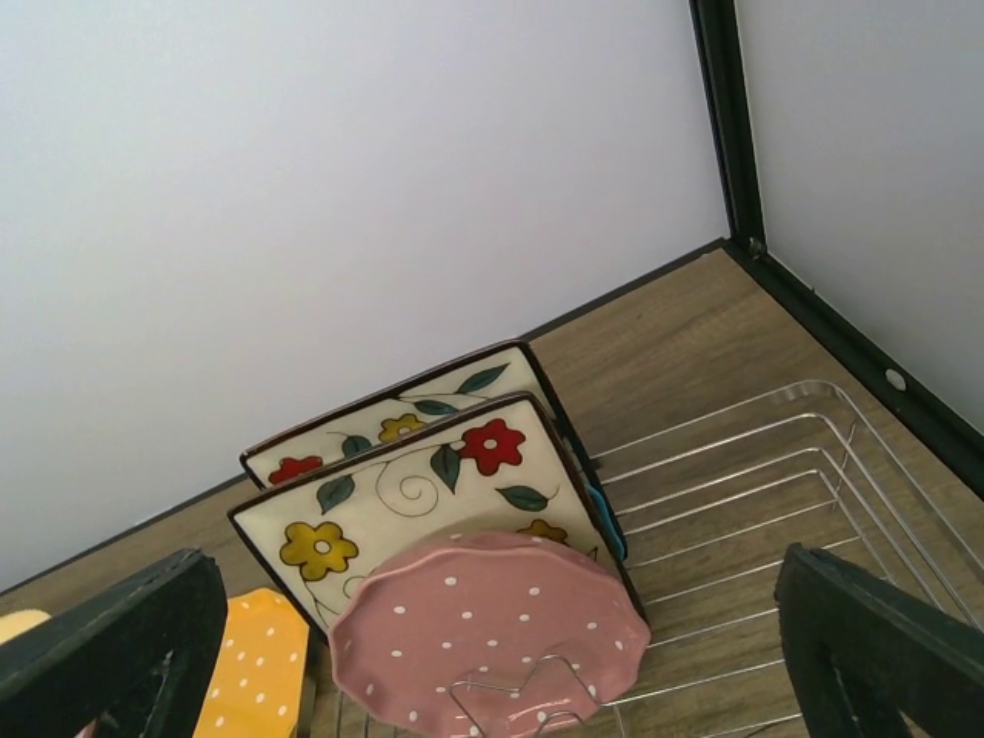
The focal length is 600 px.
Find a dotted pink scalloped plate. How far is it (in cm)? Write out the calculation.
Position in the image: (472, 608)
Endpoints: (329, 634), (649, 634)
Span in pixels = 649 - 329 = 320 px
True span ≈ 19.3 cm
Distance from the camera = focal length * true span / span in pixels = 600 * 19.3 / 320 = 36.2 cm
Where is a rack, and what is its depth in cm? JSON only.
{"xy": [712, 492], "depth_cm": 49.2}
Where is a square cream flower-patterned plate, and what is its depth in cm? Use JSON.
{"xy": [489, 468], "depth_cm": 36.1}
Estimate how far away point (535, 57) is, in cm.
56.6
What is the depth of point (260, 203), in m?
0.599
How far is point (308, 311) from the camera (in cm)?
68.2
